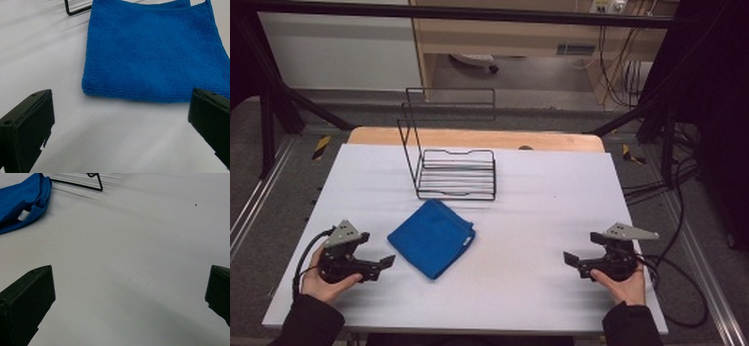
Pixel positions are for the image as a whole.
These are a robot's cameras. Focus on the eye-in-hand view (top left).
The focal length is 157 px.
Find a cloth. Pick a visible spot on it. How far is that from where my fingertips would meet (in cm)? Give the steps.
Where the fingertips would meet: pixel (118, 96), depth ~ 11.4 cm
Cloth: pixel (161, 50), depth ~ 17.6 cm
Ahead = object depth - fingertip depth = 17.6 - 11.4 = 6.2 cm
Right of the fingertips ~ 5.4 cm
Down from the fingertips ~ -4.8 cm
Total distance = sqrt(ahead**2 + right**2 + down**2) = sqrt(6.2**2 + 5.4**2 + (-4.8)**2) = 9.5 cm
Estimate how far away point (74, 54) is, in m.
0.182
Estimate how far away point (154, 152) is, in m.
0.128
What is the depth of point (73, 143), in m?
0.127
